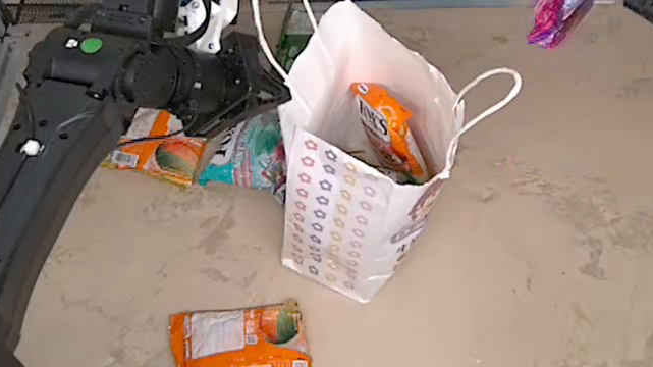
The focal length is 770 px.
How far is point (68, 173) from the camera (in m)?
0.521
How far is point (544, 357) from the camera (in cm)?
88.6
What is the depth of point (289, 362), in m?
0.846
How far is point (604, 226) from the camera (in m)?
0.994
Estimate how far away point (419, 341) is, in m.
0.891
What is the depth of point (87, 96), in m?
0.541
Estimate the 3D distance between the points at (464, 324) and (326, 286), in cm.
16.7
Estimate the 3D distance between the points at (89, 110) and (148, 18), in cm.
11.1
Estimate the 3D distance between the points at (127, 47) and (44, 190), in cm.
12.3
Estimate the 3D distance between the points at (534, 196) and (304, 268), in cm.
32.1
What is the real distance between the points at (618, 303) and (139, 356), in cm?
56.7
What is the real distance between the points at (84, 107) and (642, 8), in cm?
39.7
